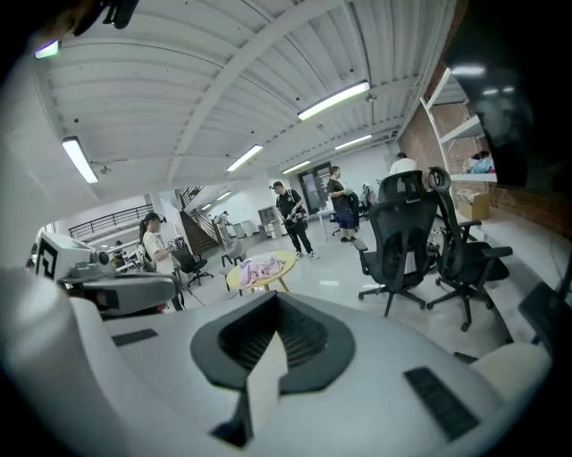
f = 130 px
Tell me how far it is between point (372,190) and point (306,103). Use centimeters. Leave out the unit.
322.3

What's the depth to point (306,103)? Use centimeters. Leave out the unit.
193.8

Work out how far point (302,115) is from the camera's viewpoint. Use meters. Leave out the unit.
1.770

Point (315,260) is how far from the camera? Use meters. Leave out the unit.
2.445

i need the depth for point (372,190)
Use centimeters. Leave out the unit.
371.9

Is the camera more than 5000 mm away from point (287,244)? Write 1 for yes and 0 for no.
0

